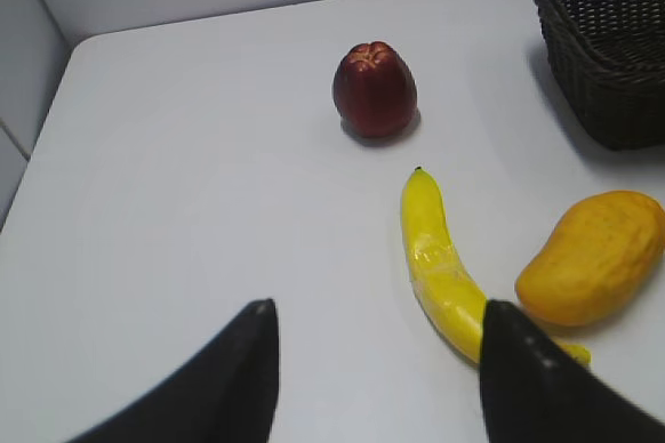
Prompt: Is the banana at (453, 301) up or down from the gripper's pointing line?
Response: Shift down.

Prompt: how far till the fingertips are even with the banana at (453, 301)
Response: Something like 214 millimetres.

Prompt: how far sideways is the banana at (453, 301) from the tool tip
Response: Should be 53 millimetres right.

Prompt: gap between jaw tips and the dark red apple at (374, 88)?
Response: I estimate 375 millimetres.

